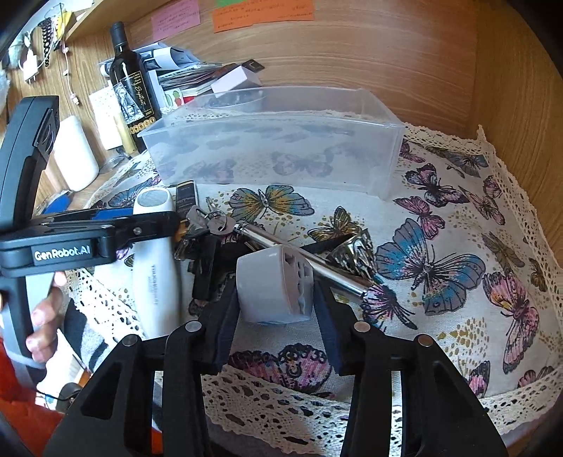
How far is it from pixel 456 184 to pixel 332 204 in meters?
0.173

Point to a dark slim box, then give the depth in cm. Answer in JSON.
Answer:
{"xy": [185, 200], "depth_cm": 19.7}

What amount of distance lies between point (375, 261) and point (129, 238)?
6.53 inches

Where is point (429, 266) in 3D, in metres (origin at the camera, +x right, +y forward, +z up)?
(0.114, 0.132, -0.025)

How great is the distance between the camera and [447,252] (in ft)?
0.440

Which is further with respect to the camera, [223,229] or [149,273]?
[223,229]

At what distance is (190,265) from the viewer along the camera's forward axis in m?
0.146

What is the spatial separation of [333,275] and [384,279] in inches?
1.54

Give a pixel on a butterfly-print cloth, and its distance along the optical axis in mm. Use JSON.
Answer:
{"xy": [439, 218], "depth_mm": 164}

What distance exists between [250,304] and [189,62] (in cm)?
49.6

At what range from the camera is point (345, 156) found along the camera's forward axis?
16.9 cm

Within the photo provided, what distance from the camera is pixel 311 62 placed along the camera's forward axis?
12.17 inches

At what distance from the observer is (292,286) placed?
10.1 cm

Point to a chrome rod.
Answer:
(302,256)

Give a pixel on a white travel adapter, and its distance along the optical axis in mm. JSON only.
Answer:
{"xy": [276, 285], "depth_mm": 98}

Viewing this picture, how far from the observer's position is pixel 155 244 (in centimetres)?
13.3

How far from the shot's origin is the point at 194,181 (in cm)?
22.3

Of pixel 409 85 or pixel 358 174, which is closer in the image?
pixel 358 174

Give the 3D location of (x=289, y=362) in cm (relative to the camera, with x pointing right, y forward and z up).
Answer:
(0.7, 10.3, -7.0)

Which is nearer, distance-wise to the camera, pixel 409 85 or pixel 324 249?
pixel 324 249

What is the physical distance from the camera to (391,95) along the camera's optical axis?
304 mm
